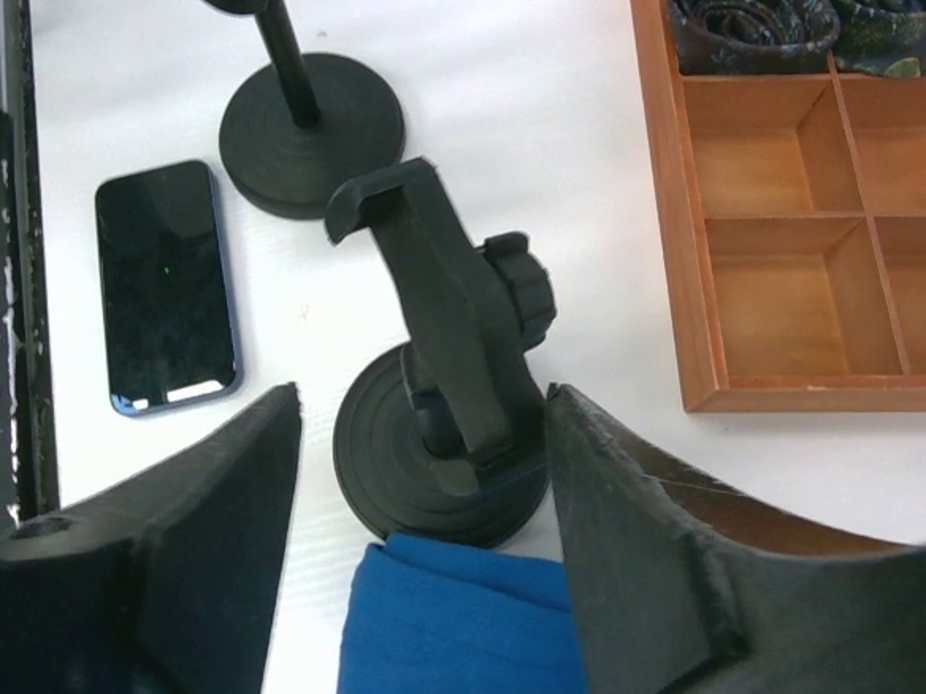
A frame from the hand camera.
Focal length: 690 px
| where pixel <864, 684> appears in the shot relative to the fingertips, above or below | Below. |
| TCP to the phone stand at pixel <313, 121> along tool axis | 0.260 m. |
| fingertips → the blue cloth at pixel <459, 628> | 0.174 m. |
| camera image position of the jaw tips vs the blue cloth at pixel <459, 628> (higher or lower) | Higher. |
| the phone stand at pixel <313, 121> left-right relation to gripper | Left. |
